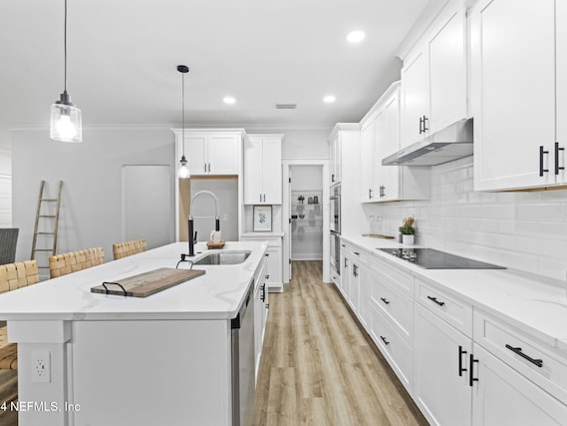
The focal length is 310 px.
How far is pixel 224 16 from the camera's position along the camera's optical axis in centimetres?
238

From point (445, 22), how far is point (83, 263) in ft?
10.5

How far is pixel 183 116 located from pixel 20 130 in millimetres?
2953

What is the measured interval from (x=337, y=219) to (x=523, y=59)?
340 centimetres

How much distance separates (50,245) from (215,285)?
5278 millimetres

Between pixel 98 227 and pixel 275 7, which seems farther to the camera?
pixel 98 227

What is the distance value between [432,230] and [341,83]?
77.5 inches

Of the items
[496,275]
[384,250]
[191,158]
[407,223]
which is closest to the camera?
[496,275]

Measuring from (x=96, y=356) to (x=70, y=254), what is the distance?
65.1 inches

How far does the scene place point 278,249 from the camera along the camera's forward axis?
4.76 m

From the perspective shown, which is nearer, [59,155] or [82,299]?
[82,299]

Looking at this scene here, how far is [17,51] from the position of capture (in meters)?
2.93

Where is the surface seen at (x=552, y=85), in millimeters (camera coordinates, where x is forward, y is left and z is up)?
(1194, -1040, 492)

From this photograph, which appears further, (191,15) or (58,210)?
(58,210)

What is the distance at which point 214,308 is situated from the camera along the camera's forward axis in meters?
1.17

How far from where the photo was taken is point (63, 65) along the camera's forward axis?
3217 millimetres

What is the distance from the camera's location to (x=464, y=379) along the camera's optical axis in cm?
134

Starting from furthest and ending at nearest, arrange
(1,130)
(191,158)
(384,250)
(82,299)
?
(1,130)
(191,158)
(384,250)
(82,299)

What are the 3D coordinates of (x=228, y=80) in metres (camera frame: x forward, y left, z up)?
(3.56, 0.62, 1.50)

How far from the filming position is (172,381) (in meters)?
1.16

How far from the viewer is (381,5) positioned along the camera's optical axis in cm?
224

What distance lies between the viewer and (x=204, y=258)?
8.65 ft

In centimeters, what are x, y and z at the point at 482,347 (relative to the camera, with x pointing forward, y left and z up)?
(123, -79, -53)
